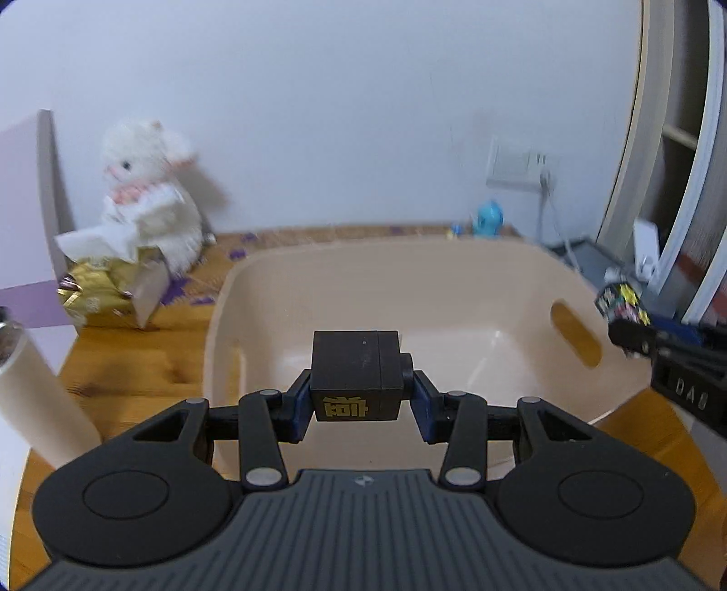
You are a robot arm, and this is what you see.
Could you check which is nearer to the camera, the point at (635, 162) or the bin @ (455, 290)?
bin @ (455, 290)
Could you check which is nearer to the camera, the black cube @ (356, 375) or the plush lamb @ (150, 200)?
black cube
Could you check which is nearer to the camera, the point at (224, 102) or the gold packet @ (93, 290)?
gold packet @ (93, 290)
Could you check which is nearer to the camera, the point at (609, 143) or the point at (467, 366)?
point at (467, 366)
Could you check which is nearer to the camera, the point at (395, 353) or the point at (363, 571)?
point at (363, 571)
